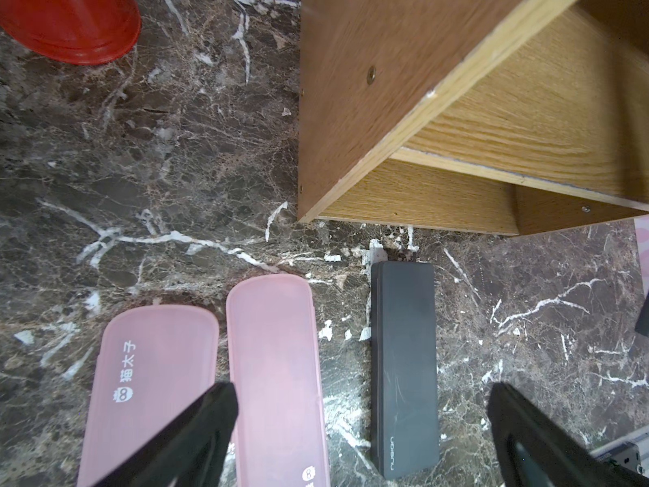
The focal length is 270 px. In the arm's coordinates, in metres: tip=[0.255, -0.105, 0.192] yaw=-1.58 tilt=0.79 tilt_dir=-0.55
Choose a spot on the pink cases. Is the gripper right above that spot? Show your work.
Pink cases: at (275, 358)
Going straight down, the gripper lands at: (276, 337)
Offset right in the picture ≈ 0.001 m
Offset up in the picture ≈ -0.017 m
Picture right, in the arm's axes = (cos(yaw), sin(yaw)) = (cos(-1.58), sin(-1.58)) = (-0.009, -1.000)
Picture up, in the arm's axes = (-sin(yaw), cos(yaw)) = (1.000, -0.009)
Move = offset right · picture right + offset up · picture up = 0.001 · (-0.009, -1.000) + (-0.017) · (1.000, -0.009) = (-0.017, -0.001) m
New position = tip + move = (0.255, -0.105) + (-0.017, -0.001) = (0.238, -0.106) m
Length of the move = √((-0.017)² + (-0.001)²) = 0.017 m
Lined up (within 0.02 m)? 0.017 < 0.02, so yes
